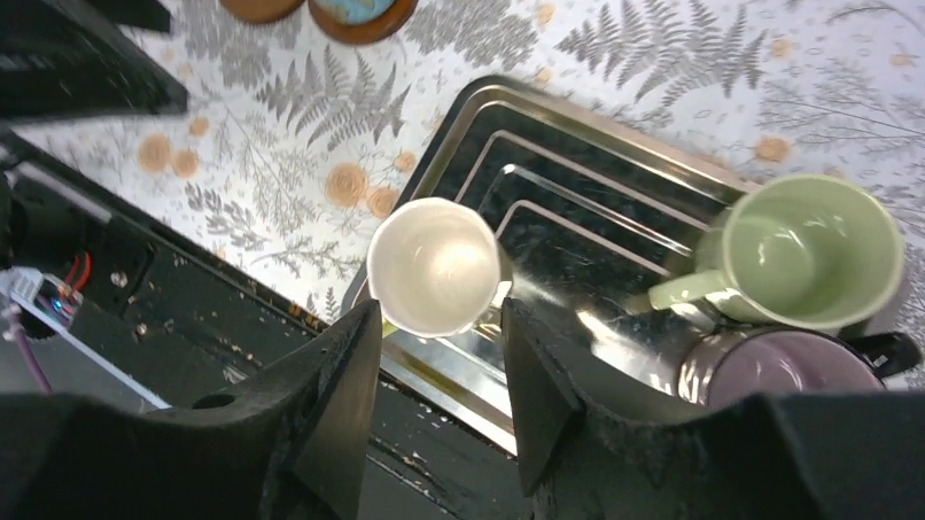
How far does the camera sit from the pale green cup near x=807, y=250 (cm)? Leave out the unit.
34.0
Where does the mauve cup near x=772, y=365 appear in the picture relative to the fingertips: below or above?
below
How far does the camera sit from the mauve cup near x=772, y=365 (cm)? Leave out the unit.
28.2
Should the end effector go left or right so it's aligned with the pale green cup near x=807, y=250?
right
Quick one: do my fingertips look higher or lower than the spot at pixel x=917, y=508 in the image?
higher
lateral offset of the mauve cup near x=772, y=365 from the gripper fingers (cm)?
right: 19.0
